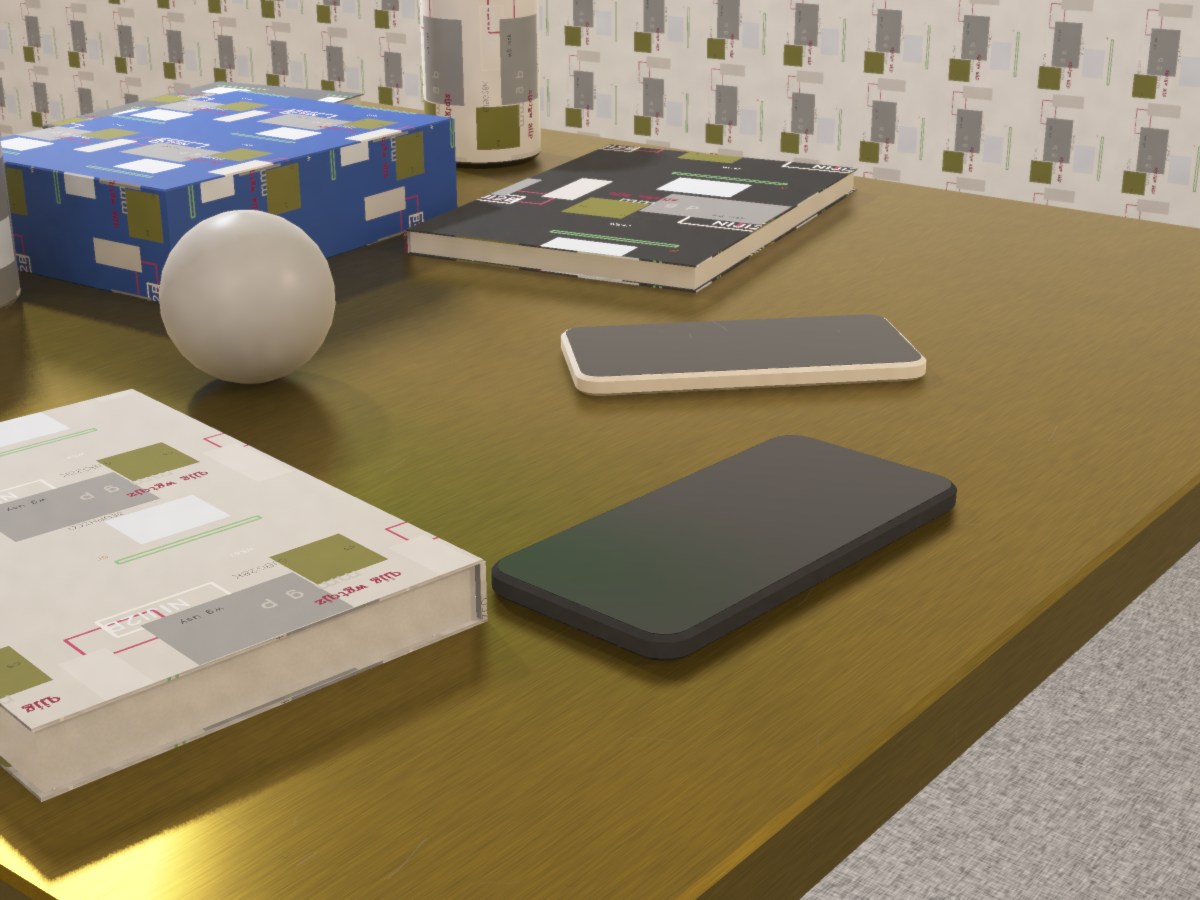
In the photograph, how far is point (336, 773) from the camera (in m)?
0.434

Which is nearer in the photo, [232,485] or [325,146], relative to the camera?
[232,485]

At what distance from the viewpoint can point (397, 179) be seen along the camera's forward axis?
923mm

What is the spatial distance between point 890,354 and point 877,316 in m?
0.053

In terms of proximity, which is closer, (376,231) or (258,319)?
(258,319)

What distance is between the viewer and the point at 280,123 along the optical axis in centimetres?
93.9

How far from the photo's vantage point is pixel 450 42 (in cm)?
106.1

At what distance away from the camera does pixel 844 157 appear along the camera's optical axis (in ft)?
12.795

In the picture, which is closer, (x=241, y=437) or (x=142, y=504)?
(x=142, y=504)

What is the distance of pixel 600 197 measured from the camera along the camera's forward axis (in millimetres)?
957

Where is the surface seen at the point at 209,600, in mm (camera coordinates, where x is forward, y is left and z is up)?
(479, 108, -42)

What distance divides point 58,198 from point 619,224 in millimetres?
279

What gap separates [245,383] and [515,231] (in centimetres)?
22.7

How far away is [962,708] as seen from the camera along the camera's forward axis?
48.7cm

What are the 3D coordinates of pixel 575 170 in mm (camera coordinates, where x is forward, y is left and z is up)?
(1022, 14, 165)

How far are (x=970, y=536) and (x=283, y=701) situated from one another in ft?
0.763

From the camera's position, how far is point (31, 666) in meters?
0.444
